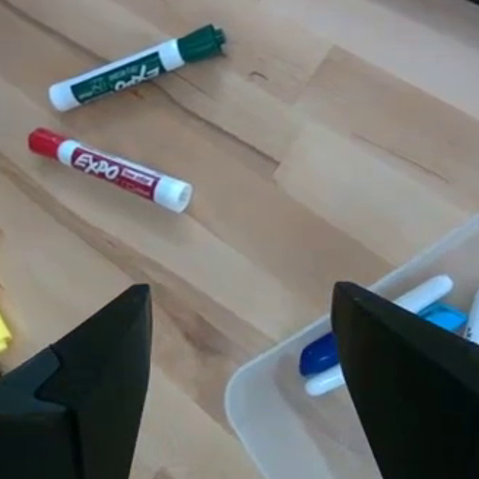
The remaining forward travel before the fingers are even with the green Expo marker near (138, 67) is 216 mm.
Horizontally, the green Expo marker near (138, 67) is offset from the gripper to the left.
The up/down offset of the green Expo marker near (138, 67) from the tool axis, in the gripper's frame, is 46 mm up.
